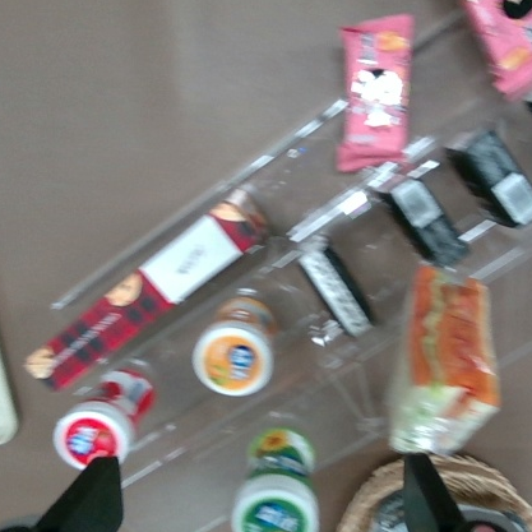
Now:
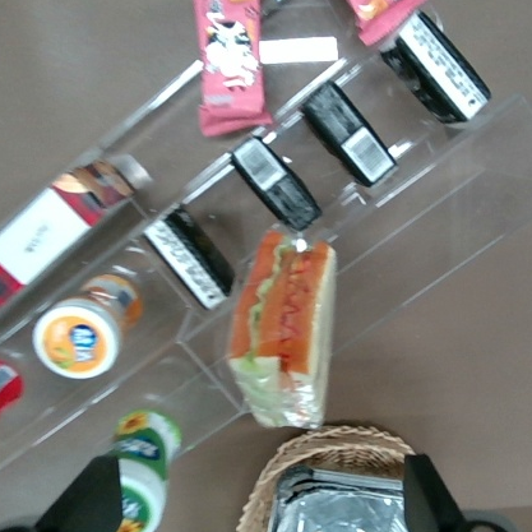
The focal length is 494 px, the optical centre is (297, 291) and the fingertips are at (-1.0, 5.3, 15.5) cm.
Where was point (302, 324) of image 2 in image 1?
[474, 356]
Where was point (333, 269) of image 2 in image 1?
[490, 305]
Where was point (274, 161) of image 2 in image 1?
[431, 201]
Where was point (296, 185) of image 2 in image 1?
[449, 224]
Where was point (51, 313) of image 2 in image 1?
[214, 332]
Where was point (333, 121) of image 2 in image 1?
[486, 166]
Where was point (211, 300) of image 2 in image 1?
[356, 327]
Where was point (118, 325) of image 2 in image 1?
[272, 348]
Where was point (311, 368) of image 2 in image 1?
[493, 399]
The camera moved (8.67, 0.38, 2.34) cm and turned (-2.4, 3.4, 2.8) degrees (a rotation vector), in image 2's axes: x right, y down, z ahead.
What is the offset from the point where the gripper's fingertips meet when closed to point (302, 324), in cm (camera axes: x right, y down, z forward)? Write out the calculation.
Same point in image 1: (474, 356)
Lens distortion: small
Corrected for the turn = (474, 356) rotated by (2.4, -3.4, -2.8) degrees = (443, 326)
Disparity in x = 443 - 302 = 141 px
Pixels from centre = 443 - 297 = 146 px
Depth = (focal length * move right - pixels from centre * move ahead) / disparity = (494 * 8.67 - 146 * 2.34) / 141 = (4282.98 - 341.64) / 141 = 3941.34 / 141 = 28.0 cm
Right of the camera = (x - centre x) * depth / focal length = (302 - 297) * 28.0 / 494 = 0.3 cm
Down from the camera = (y - centre y) * depth / focal length = (324 - 291) * 28.0 / 494 = 1.9 cm
From the fingertips = (right, down, depth) - fingertips = (0.3, 1.9, 28.0) - (-1.0, 5.3, 15.5) = (1.3, -3.4, 12.5) cm
Would closing now pinch that exact spot? no
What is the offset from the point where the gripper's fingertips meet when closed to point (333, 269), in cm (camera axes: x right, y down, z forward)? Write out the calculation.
Same point in image 1: (490, 305)
Lens distortion: small
Corrected for the turn = (490, 305) rotated by (2.4, -3.4, -2.8) degrees = (457, 276)
Disparity in x = 457 - 333 = 124 px
Pixels from centre = 457 - 297 = 160 px
Depth = (focal length * move right - pixels from centre * move ahead) / disparity = (494 * 8.67 - 160 * 2.34) / 124 = (4282.98 - 374.4) / 124 = 3908.58 / 124 = 31.5 cm
Right of the camera = (x - centre x) * depth / focal length = (333 - 297) * 31.5 / 494 = 2.3 cm
Down from the camera = (y - centre y) * depth / focal length = (269 - 291) * 31.5 / 494 = -1.4 cm
From the fingertips = (right, down, depth) - fingertips = (2.3, -1.4, 31.5) - (-1.0, 5.3, 15.5) = (3.3, -6.7, 16.0) cm
Would closing now pinch that exact spot? no
